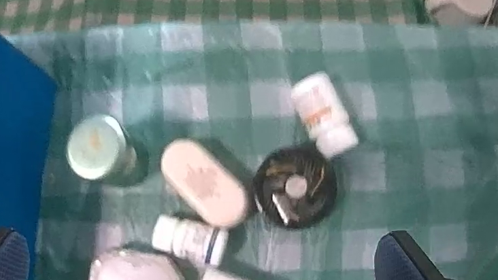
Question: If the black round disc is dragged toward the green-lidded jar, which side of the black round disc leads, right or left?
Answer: left

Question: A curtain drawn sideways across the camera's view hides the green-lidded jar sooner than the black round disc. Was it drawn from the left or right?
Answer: left

